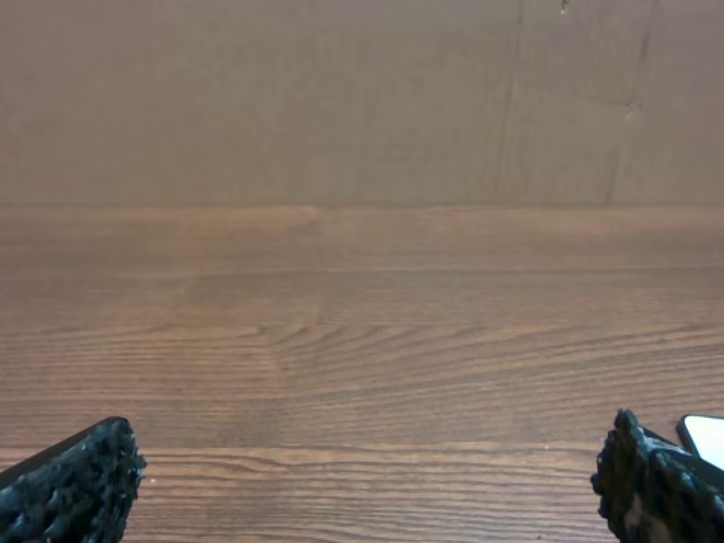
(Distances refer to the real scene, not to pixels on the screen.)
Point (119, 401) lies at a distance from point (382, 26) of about four hundred thirty-nine millimetres.
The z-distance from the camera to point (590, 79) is five hundred forty-two millimetres.
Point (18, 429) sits three hundred seventeen millimetres from the camera.
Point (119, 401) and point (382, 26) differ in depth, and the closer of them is point (119, 401).
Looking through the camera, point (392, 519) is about two hundred fifty-seven millimetres away.
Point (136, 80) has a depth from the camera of five hundred fifty-nine millimetres.
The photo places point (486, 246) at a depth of five hundred nineteen millimetres.
